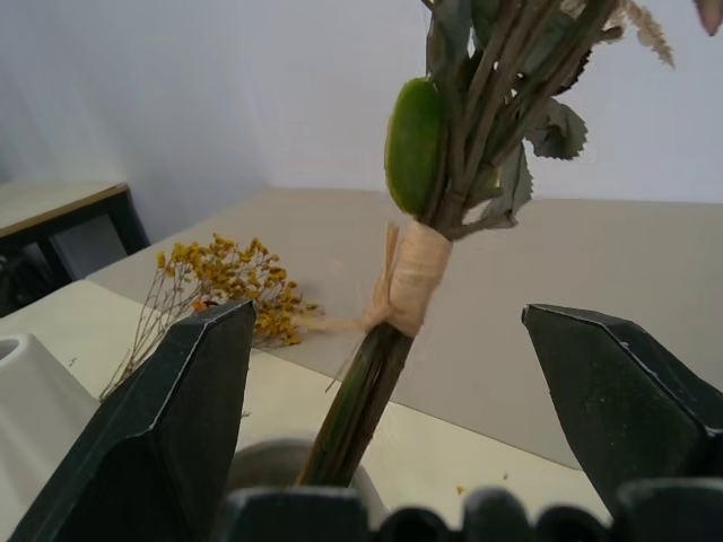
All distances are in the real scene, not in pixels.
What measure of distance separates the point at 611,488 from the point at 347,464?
2.10 inches

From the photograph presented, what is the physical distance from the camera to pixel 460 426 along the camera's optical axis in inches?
11.54

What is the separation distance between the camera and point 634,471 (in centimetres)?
6.8

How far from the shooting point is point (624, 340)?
0.236 feet

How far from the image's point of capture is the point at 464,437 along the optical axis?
0.28 meters

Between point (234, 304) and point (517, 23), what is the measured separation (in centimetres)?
8.4

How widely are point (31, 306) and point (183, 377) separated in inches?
29.04

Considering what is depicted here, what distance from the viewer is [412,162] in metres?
0.10

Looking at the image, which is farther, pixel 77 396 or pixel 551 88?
pixel 77 396

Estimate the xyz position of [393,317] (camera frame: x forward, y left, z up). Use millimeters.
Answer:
(104, -8, -11)

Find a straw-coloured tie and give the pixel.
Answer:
(414,276)

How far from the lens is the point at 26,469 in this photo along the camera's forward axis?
0.627 ft

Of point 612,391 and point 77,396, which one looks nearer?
point 612,391

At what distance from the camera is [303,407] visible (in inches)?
13.51

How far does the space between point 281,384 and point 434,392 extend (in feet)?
0.42

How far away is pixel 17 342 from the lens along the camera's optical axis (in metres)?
0.20

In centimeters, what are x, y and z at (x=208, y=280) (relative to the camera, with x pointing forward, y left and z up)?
(41.7, 13.9, -1.1)
